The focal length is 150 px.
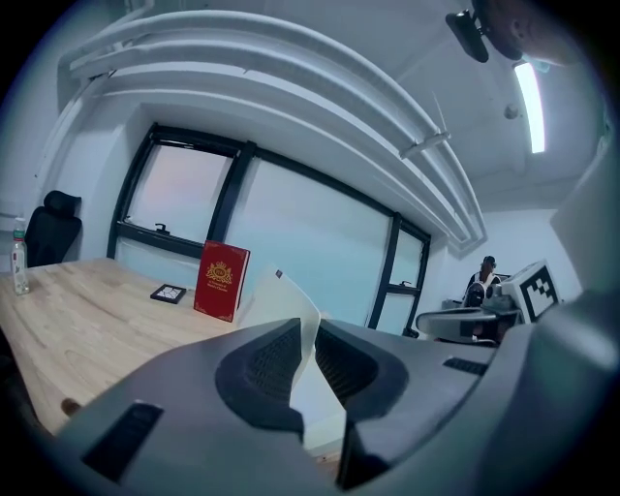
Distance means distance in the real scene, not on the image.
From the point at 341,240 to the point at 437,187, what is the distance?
1135 mm

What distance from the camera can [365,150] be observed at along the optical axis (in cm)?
100.4

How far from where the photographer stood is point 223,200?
3.029ft

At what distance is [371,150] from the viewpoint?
3.295 ft

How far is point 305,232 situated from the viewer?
1241mm

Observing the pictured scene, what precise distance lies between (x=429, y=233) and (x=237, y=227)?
96.30 inches

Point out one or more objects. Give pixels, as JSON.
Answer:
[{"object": "cover", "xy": [281, 300]}]

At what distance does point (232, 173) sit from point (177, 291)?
0.854m

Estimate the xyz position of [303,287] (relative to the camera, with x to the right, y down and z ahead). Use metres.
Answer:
(-0.038, 0.340, 1.249)

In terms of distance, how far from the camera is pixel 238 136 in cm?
89.7

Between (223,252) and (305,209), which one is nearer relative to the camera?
(223,252)

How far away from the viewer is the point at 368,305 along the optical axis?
1528mm

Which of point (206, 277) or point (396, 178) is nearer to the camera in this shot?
point (206, 277)

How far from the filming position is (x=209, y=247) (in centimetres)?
47.5

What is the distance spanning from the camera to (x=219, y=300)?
18.41 inches

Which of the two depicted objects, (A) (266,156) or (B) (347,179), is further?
(B) (347,179)

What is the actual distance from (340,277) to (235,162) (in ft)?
4.388

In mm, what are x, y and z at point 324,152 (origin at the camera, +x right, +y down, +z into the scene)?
(119, -716, 978)
